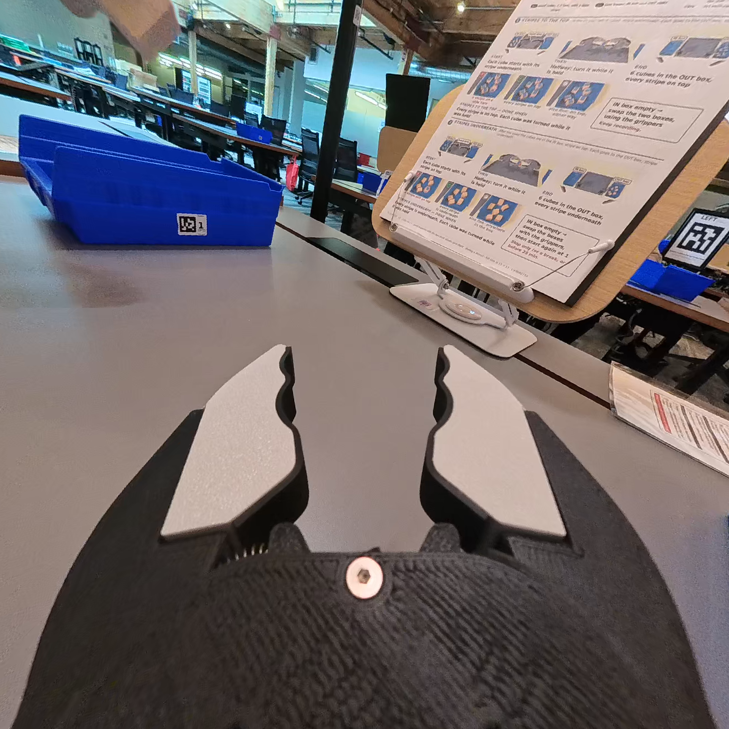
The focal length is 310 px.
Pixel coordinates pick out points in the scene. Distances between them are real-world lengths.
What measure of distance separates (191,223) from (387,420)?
1.347 feet

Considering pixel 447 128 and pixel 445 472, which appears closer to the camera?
pixel 445 472

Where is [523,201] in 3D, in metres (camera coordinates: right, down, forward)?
(0.186, -0.192, 0.359)

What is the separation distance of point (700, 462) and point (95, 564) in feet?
1.64

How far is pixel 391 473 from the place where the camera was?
216 mm

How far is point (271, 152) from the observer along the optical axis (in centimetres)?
321.2

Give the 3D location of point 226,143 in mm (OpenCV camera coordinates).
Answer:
(-1338, -2138, 2957)

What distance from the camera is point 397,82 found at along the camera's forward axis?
1625 millimetres

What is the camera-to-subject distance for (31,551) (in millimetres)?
133

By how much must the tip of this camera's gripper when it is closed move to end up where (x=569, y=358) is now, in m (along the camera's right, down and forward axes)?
(0.325, -0.001, 0.340)

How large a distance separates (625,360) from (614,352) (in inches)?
5.25

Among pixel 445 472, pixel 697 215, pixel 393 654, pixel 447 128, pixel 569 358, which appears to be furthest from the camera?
pixel 697 215

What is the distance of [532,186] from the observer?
35.7cm

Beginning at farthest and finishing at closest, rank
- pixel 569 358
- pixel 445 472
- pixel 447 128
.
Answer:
pixel 569 358 > pixel 447 128 > pixel 445 472

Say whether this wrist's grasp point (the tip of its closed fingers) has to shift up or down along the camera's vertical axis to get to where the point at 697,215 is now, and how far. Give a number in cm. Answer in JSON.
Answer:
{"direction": "up", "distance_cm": 88.5}

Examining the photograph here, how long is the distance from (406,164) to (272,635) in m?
0.54

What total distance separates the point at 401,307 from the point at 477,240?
5.70 inches

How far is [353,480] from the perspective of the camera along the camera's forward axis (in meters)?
0.20

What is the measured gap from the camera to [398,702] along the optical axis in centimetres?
3.8

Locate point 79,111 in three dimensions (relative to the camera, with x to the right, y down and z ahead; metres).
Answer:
(-3.818, -3.391, 4.098)

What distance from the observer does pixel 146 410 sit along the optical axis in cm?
20.6

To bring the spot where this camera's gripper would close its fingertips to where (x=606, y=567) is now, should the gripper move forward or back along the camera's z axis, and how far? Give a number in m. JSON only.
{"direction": "back", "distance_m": 0.090}

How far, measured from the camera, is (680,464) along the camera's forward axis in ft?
1.05

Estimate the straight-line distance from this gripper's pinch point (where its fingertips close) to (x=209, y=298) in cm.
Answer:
27.8

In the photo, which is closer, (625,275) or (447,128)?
(625,275)

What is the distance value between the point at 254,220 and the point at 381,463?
46.0cm
